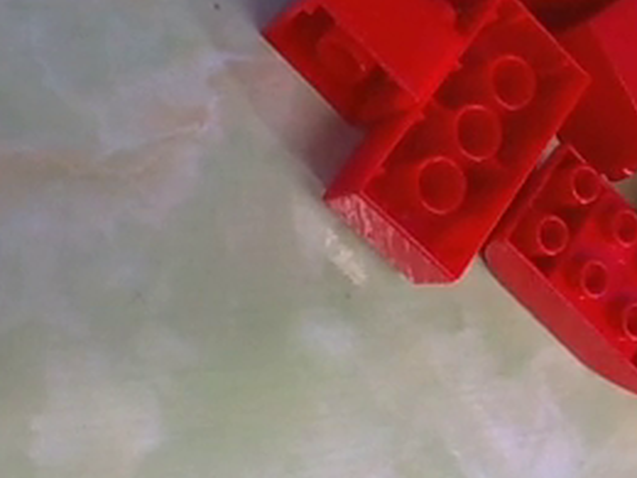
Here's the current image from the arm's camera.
| lens-to-spot at pixel <47, 40> distance | 20.3cm |
| distance from camera to the spot at pixel <79, 1> | 20.6cm |
| camera range to the spot at pixel <513, 91> | 22.8cm |
| sensor-to-spot at pixel <79, 317> distance | 20.2cm |
